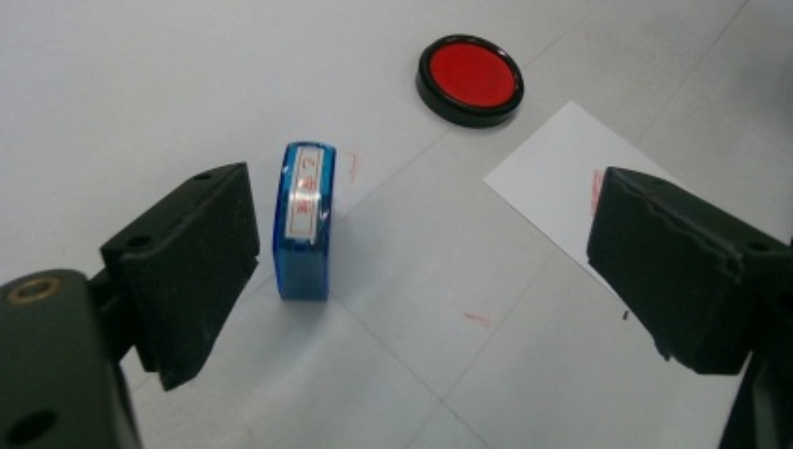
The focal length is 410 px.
Q: How long is the blue block please?
A: 6.5 centimeters end to end.
Q: Quick one: is the blue block under 0.9 centimeters wide? Yes or no?
A: No.
Q: how far the blue block @ (x=302, y=229) from the paper @ (x=547, y=180)
A: About 15.8 centimeters.
Q: Of the two, the paper and the blue block, which one is farther back?
A: The paper lies farther out.
